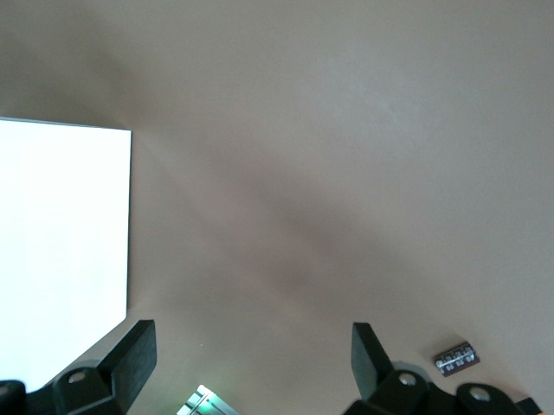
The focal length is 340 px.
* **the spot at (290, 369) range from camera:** 23.5 inches
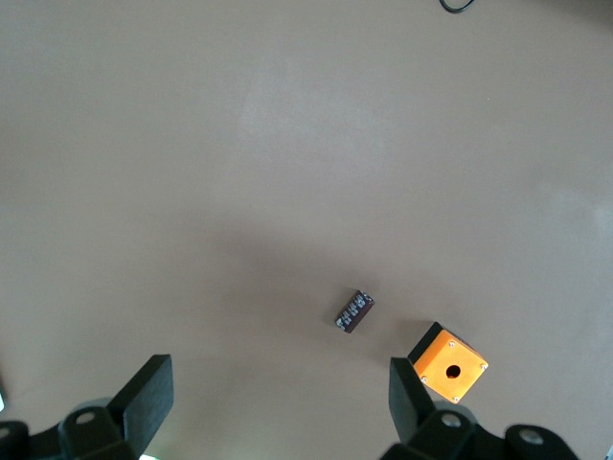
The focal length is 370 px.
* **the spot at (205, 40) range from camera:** 20.1 inches
